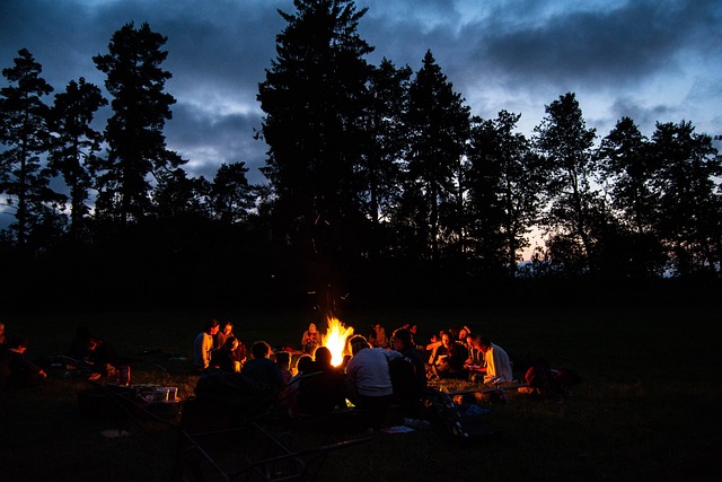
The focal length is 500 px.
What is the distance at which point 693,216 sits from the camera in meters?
39.9

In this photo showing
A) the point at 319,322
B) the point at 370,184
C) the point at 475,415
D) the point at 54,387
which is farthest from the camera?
the point at 370,184

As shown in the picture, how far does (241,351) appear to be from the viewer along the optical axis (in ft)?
44.0

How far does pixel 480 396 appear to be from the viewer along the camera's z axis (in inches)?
400

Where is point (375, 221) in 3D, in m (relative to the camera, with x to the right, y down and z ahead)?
(1.00, -1.36, 35.75)

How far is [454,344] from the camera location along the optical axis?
42.1ft

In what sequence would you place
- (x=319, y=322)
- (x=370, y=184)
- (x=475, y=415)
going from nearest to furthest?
(x=475, y=415)
(x=319, y=322)
(x=370, y=184)

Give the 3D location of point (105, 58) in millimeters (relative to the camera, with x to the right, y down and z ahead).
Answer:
(-19914, -14243, 39312)

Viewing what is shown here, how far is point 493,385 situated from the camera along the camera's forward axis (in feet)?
35.1

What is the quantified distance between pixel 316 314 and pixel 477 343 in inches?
862

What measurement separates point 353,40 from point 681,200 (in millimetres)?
28875

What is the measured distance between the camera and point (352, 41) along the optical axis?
3428cm

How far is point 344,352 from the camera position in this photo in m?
13.4

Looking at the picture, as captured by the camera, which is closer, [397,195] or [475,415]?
[475,415]

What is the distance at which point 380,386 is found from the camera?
26.7 feet

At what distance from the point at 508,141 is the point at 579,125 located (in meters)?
5.53

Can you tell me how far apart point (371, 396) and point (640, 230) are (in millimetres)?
39288

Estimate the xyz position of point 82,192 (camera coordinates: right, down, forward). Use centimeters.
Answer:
(-2260, -394, 4100)

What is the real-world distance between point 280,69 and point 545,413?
29.9 m

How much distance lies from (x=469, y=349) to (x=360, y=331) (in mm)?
10785

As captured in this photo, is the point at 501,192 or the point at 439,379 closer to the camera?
the point at 439,379

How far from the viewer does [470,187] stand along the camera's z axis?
133ft
